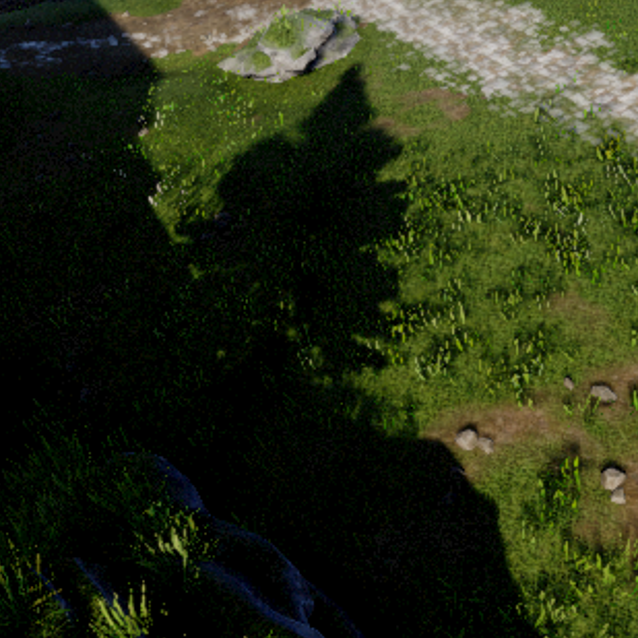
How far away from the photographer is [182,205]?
1426cm

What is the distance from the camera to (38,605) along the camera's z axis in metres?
5.73

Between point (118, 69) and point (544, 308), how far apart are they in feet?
54.8

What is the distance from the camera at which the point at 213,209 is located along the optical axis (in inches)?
554

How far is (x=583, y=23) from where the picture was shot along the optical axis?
1639 cm

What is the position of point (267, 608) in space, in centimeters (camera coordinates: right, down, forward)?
(-46, 261, 615)

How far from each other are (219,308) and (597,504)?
692 cm

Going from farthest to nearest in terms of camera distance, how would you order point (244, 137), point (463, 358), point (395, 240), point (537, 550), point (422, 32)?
1. point (422, 32)
2. point (244, 137)
3. point (395, 240)
4. point (463, 358)
5. point (537, 550)

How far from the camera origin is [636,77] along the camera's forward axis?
567 inches

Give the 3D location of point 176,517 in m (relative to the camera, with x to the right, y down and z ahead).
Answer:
(-1.48, 2.05, 7.05)

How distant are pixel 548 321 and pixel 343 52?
1182 centimetres

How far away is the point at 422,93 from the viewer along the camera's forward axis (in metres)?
16.4

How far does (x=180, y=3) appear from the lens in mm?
24986

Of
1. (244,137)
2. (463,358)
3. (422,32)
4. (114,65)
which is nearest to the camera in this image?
(463,358)

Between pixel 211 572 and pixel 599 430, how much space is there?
224 inches

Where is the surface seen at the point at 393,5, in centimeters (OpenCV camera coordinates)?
(239, -1002, 2049)

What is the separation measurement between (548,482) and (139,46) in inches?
793

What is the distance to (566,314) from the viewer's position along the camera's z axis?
10653 millimetres

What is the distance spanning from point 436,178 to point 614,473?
7433 millimetres

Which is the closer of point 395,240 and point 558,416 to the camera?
point 558,416

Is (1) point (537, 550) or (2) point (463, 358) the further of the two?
(2) point (463, 358)

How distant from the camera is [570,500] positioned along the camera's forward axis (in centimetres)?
868
